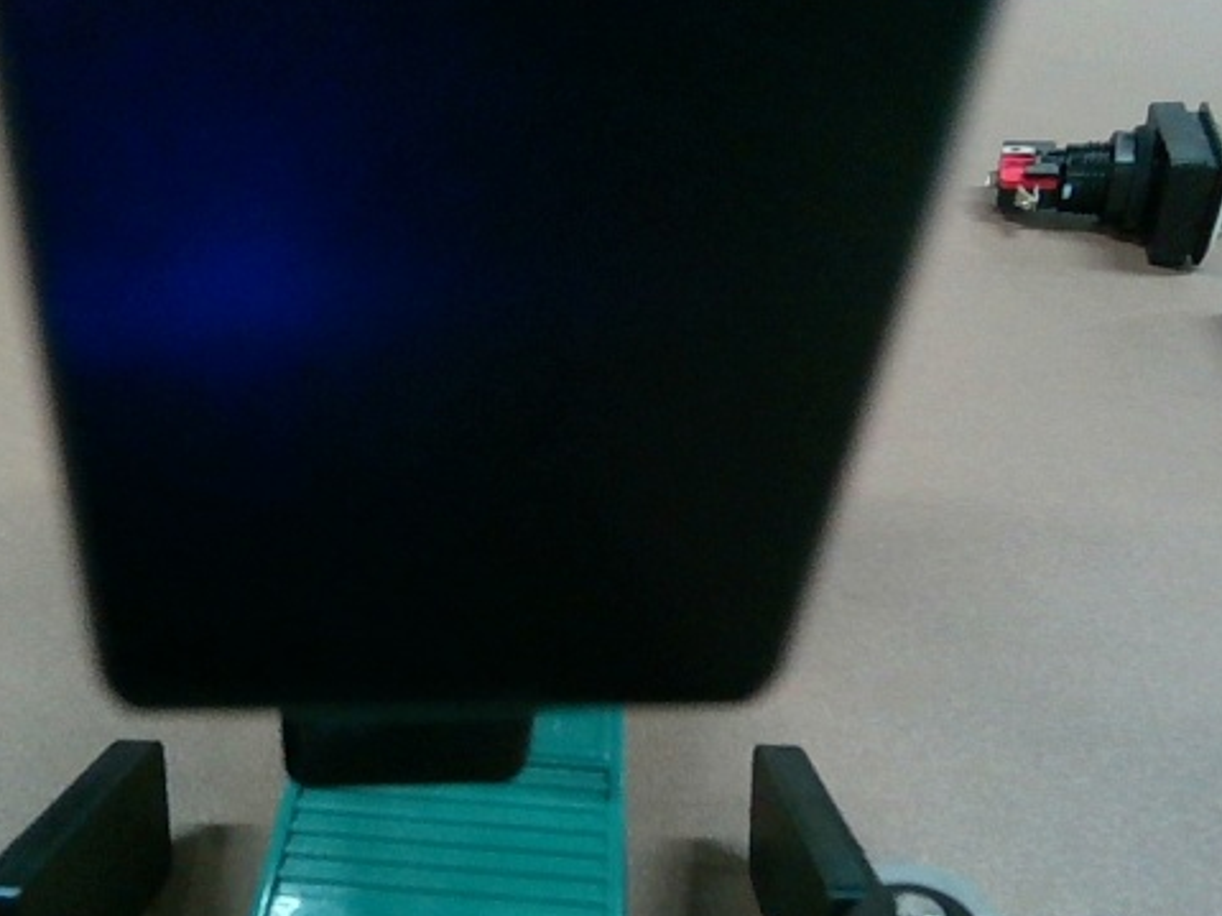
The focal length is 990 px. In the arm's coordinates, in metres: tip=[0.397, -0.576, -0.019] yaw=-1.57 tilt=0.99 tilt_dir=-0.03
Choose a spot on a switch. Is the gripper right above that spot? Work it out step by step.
Switch: pixel (440, 889)
Spot straight below the gripper: (461, 800)
Offset right in the image: about -0.001 m
Offset up in the image: about -0.034 m
Image right, in the arm's axes = (cos(yaw), sin(yaw)) = (cos(-1.57), sin(-1.57)) = (0.001, -1.000)
Image up, in the arm's axes = (-sin(yaw), cos(yaw)) = (1.000, 0.001)
Move = offset right * image right + offset up * image up = -0.001 * (0.001, -1.000) + (-0.034) * (1.000, 0.001) = (-0.034, 0.001) m
New position = tip + move = (0.397, -0.576) + (-0.034, 0.001) = (0.363, -0.575) m
Length of the move = sqrt((-0.034)^2 + 0.001^2) = 0.034 m
Lined up (within 0.02 m)? 0.034 >= 0.02, so no
